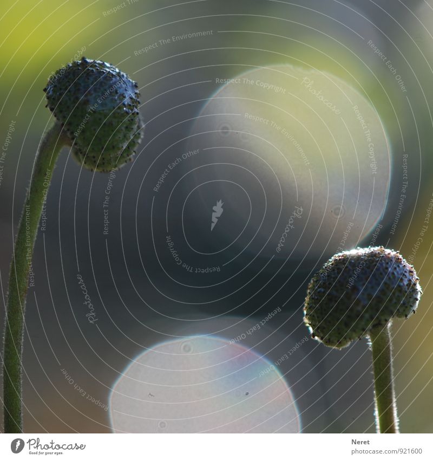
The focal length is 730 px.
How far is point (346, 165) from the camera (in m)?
0.098
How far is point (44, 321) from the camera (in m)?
0.096
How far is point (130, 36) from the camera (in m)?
0.097
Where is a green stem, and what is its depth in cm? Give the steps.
Location: (23, 276)
Edges: (5, 432), (55, 124)
Size in pixels = sqrt((55 - 5)^2 + (432 - 124)^2) = 312 px
Physical size ≈ 2.8 cm
Depth = focal length * physical size / size in pixels = 730 * 2.8 / 312 = 6.6 cm
